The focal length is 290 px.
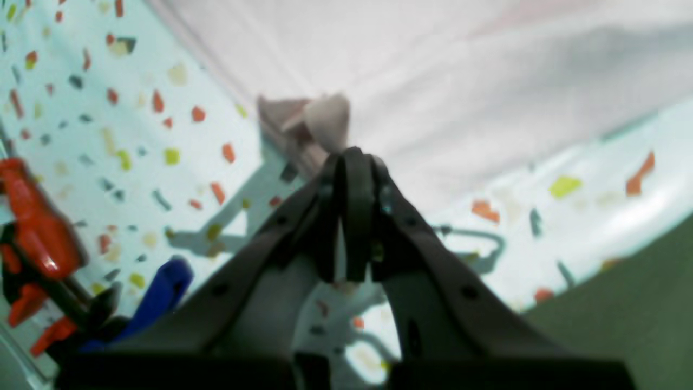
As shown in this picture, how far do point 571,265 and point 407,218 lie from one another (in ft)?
0.327

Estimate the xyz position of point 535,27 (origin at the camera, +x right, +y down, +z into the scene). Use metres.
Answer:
(0.070, -0.066, 0.112)

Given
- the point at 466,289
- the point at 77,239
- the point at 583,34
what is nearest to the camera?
the point at 466,289

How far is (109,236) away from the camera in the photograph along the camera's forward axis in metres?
0.191

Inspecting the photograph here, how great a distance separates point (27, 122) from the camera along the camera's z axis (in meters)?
0.173

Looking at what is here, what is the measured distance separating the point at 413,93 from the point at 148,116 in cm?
13.9

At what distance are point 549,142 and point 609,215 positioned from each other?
1.64 inches

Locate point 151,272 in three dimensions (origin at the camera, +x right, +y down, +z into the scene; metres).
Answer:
(-0.134, 0.049, 0.195)

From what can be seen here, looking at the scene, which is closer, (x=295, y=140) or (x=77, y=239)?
(x=295, y=140)

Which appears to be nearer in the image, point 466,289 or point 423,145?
point 466,289

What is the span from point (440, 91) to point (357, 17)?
47mm

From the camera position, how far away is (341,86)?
0.133 m

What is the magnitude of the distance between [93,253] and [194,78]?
150 mm

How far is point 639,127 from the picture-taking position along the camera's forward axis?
114 millimetres

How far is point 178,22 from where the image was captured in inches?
5.47

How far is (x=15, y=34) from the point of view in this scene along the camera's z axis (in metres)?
0.157

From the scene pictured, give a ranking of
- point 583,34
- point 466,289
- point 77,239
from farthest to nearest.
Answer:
point 77,239 → point 583,34 → point 466,289

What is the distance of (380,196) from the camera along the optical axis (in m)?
0.095

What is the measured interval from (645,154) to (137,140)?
0.794ft

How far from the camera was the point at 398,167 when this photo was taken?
13.9 cm

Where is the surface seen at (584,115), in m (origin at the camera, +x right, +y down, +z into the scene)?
(0.093, -0.033, 0.117)

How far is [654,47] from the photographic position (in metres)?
0.105
